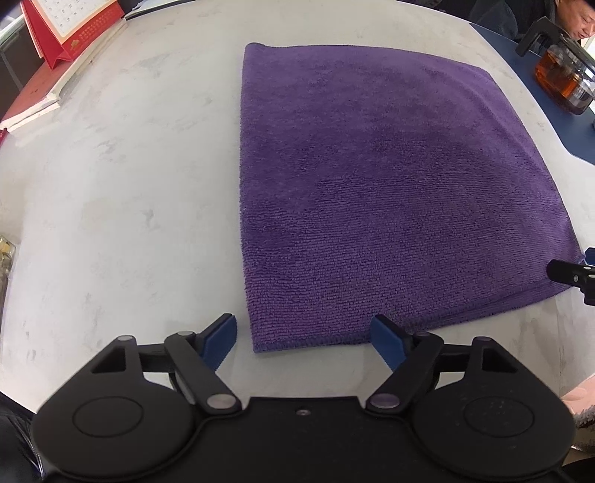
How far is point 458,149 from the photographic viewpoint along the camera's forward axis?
0.212m

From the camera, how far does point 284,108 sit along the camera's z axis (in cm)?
21.5

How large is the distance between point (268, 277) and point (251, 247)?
0.074 feet

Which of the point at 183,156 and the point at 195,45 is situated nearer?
the point at 183,156

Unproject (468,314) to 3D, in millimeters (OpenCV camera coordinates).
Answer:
(113, 40, 167)

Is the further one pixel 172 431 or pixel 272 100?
pixel 272 100

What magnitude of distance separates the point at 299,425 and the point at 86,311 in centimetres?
19.4

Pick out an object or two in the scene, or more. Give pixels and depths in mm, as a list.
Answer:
- pale marble table (123, 193): 190 mm
- towel (391, 178): 196 mm

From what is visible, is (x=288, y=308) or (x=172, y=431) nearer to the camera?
(x=172, y=431)

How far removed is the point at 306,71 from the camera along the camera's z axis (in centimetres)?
23.7

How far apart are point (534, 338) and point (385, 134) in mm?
215

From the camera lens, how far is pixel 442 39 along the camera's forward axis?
304 mm

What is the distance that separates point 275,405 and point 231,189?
0.164 meters

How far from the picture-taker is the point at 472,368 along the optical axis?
70 mm

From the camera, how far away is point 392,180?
196 mm

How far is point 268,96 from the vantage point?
0.220 m

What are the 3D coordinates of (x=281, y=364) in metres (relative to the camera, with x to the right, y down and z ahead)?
(-0.015, 0.064, 0.157)

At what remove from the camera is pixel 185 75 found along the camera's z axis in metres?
0.240
